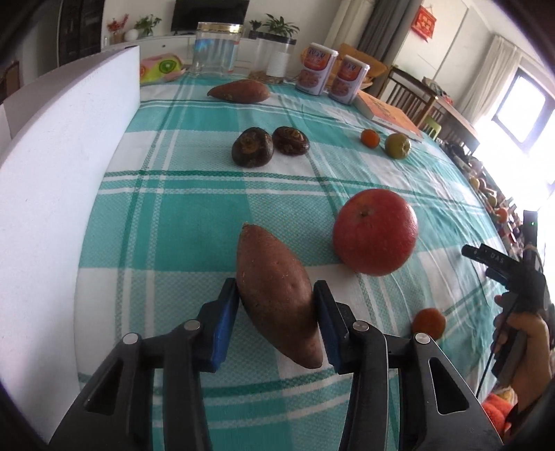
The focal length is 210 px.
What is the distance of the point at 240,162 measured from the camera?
198 millimetres

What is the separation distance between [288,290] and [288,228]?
0.265 feet

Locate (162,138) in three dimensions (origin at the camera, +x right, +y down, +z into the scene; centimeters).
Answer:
(-12.6, -10.2, 20.1)

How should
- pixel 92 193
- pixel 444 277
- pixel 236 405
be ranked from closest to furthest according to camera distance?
pixel 236 405, pixel 92 193, pixel 444 277

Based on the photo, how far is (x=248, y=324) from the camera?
0.12 metres

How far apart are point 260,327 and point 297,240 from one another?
0.280 ft

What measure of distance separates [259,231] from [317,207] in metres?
0.09

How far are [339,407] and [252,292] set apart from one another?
10.1cm

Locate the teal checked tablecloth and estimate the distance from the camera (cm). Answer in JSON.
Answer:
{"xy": [180, 208], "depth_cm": 15.8}

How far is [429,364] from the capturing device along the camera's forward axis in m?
0.05

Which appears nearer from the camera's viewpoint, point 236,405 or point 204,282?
point 236,405

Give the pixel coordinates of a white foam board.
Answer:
(59,167)

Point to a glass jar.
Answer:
[217, 50]

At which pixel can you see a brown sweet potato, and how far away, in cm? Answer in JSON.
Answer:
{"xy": [274, 288], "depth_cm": 9.8}

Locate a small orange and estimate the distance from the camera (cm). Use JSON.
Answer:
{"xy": [428, 323], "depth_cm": 13.0}

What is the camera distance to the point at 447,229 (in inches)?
10.03

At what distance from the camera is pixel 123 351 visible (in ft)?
0.17

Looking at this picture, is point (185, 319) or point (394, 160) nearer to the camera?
point (185, 319)

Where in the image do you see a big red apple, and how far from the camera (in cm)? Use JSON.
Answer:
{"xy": [375, 231], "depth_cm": 12.9}

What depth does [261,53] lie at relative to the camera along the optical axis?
33.2cm

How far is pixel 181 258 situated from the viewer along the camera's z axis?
0.445 ft

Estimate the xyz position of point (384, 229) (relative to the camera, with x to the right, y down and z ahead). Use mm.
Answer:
(72, 0, 127)

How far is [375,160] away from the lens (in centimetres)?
29.3
